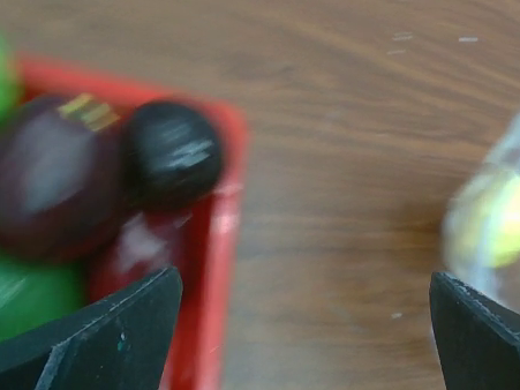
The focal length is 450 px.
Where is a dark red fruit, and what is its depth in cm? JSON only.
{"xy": [47, 193], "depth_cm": 20.2}
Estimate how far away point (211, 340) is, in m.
0.274
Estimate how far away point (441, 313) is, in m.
0.136
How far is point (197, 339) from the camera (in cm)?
28.1
